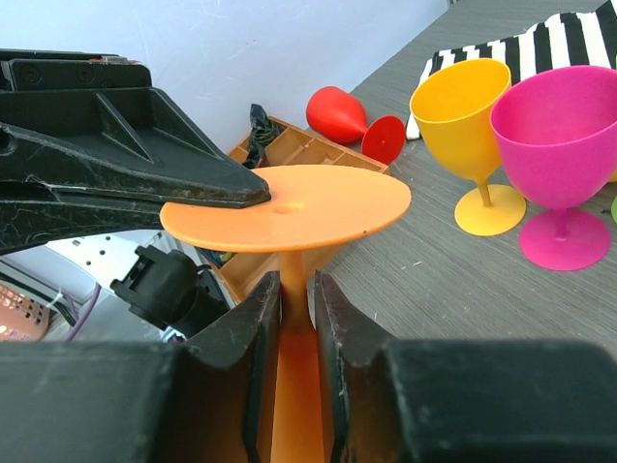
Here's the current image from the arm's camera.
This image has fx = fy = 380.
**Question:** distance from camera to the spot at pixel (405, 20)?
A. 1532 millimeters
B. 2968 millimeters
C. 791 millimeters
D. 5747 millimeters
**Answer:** C

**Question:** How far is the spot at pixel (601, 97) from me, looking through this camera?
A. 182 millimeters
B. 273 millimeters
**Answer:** B

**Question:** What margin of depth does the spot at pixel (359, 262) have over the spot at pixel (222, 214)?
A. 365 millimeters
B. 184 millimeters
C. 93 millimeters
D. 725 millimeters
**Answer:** A

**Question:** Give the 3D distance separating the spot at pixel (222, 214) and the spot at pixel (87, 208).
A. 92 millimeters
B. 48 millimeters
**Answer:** B

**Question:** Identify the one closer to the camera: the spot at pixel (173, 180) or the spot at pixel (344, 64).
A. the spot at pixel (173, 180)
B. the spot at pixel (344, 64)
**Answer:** A

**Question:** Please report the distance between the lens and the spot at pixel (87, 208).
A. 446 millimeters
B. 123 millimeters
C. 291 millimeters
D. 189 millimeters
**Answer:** B

